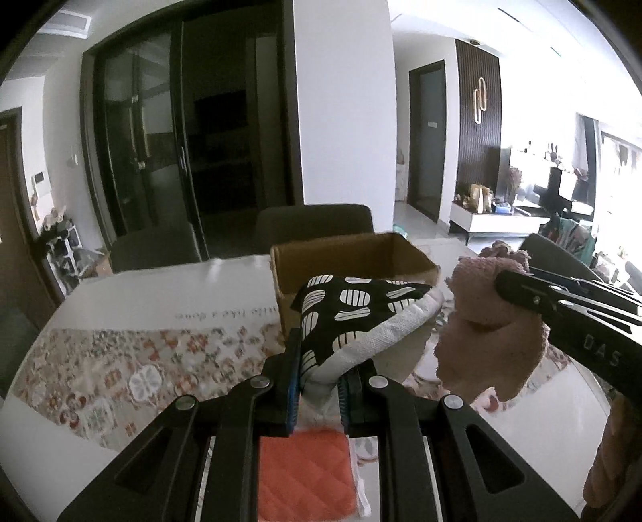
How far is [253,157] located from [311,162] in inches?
16.58

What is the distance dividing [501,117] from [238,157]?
288.7cm

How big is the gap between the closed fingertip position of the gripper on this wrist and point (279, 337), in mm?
330

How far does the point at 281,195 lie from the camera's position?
1585mm

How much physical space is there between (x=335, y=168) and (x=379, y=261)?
1099mm

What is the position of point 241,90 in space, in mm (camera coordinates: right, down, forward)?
(-488, -1164, 1204)

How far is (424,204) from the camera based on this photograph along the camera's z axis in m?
3.223

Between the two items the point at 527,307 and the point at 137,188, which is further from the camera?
the point at 137,188

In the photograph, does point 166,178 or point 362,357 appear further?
point 166,178

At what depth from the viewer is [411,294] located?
0.354ft

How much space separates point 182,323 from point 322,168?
1.208 metres

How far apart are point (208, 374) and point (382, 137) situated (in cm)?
149.5

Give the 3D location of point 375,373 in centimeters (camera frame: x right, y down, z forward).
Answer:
(2.0, 3.5, 8.1)

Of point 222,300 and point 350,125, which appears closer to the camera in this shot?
point 222,300

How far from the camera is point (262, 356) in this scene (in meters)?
0.405

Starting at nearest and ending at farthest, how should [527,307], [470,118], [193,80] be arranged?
1. [527,307]
2. [193,80]
3. [470,118]

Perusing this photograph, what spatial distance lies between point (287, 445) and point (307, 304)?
255 mm

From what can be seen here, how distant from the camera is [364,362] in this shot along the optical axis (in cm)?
8.8

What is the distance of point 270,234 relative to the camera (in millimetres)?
735

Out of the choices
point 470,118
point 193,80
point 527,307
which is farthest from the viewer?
point 470,118

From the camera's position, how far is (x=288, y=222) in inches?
29.01

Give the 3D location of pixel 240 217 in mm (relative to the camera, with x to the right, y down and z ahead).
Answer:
(-545, -392, 1654)

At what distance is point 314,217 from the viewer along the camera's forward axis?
741 mm

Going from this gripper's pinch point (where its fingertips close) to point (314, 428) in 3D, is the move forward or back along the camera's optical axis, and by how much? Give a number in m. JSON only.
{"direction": "forward", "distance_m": 0.154}

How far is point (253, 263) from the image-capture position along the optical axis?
0.679 m

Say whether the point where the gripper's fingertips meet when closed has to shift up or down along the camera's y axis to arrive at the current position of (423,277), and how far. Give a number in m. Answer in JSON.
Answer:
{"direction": "up", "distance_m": 0.028}

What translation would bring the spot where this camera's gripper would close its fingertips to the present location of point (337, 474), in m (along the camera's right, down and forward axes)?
(0.023, 0.212, 0.096)
